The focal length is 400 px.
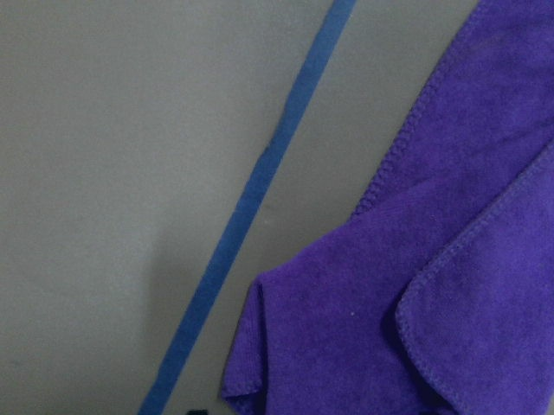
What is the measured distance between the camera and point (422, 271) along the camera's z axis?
185 mm

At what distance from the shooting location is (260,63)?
180mm

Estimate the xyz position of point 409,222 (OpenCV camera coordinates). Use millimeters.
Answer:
(61, 8, 186)

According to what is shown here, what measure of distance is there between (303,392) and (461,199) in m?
0.12

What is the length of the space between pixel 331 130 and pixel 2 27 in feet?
0.48

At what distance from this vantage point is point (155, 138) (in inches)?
6.93

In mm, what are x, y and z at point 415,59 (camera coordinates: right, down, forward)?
(65, -70, 190)

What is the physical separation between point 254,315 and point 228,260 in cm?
2.7

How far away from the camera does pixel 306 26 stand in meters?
0.18

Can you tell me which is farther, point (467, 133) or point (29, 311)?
point (467, 133)

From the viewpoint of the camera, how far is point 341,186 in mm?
189

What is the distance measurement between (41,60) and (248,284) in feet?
0.43

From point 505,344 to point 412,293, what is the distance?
59 mm

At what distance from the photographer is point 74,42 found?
17.0 centimetres

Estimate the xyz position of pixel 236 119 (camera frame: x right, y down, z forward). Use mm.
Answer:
(-19, -39, 180)

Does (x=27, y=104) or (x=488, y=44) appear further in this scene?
(x=488, y=44)

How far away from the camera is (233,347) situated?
7.12 inches

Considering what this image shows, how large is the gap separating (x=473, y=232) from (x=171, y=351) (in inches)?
5.93

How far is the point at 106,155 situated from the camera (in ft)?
0.57

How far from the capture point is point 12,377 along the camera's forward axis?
0.567ft
